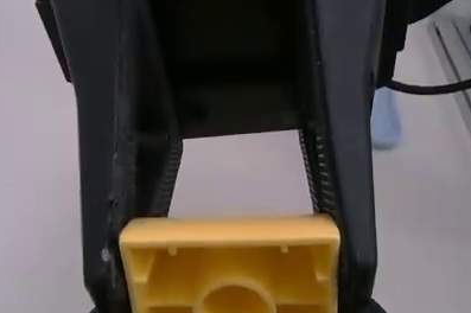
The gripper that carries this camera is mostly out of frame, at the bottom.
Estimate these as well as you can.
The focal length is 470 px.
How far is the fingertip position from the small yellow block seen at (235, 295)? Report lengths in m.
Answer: 0.022 metres
